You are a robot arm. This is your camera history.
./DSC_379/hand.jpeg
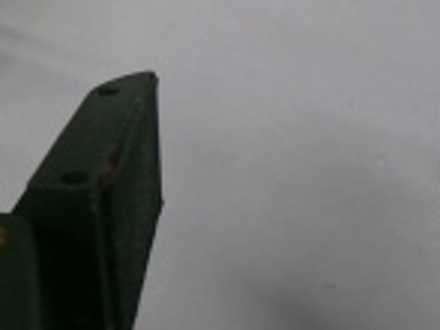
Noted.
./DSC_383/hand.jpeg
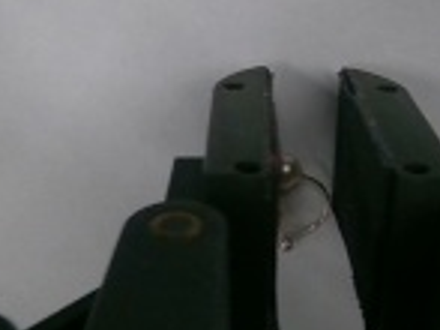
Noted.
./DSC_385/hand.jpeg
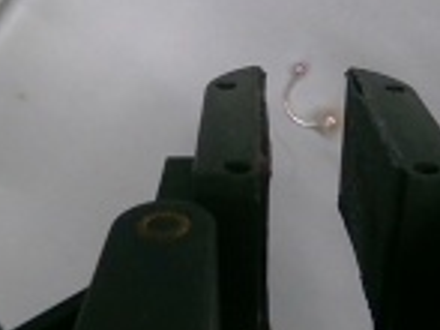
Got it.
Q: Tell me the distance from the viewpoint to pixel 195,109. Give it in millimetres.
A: 142 mm or so.
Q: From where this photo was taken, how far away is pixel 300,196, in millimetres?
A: About 145 mm.
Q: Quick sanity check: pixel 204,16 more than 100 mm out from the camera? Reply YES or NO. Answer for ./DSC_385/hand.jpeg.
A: YES
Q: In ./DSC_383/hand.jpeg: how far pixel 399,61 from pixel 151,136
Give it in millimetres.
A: Just about 43 mm.
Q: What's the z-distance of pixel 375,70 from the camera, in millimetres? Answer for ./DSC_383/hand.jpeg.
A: Roughly 106 mm from the viewpoint.
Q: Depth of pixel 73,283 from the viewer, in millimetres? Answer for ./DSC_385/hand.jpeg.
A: It's roughly 155 mm from the lens.
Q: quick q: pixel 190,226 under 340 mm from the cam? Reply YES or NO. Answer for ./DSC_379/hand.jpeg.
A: YES
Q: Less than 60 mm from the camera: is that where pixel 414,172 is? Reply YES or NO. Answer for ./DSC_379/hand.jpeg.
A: NO
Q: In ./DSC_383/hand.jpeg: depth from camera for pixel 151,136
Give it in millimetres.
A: 111 mm or so.
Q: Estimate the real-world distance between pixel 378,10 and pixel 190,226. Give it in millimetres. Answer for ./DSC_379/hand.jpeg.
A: roughly 79 mm
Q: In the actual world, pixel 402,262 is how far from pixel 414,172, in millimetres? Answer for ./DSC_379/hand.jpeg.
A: I'd say 22 mm.
